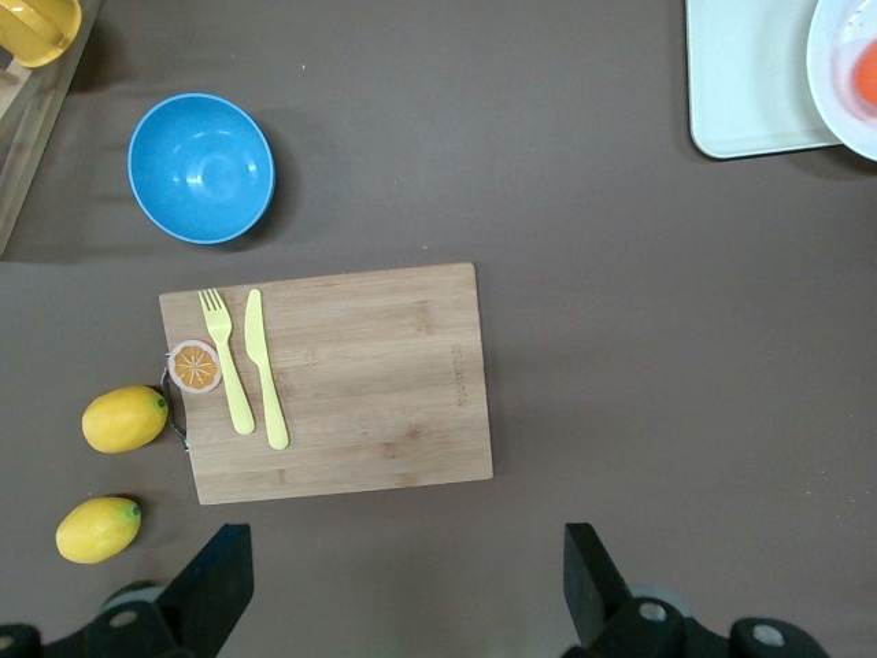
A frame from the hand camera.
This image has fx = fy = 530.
Operator: distance left right from fingers to the cutting board located at <376, 350>?
Robot: 2.4 in left
Operator: how far is the cutting board located at <376, 350> in front of gripper along the direction its pointing
Robot: 15.7 in
